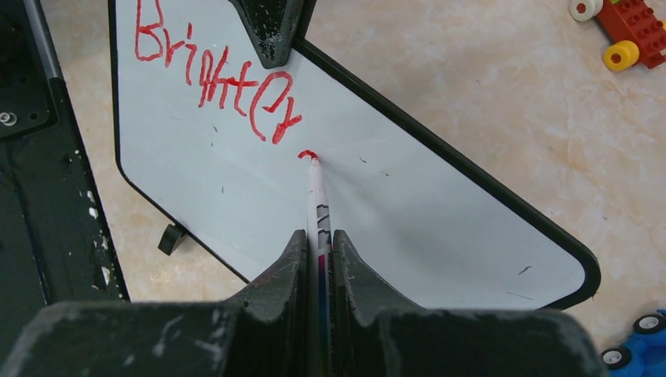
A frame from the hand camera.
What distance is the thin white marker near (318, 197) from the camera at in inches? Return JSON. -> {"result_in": 6.0}
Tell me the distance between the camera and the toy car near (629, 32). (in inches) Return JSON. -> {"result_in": 13.3}
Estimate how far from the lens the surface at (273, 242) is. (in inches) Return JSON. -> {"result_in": 9.6}
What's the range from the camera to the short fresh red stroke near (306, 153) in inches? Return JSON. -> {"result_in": 7.3}
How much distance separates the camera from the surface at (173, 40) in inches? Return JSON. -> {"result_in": 7.5}
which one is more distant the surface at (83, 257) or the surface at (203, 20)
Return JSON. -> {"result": "surface at (83, 257)"}
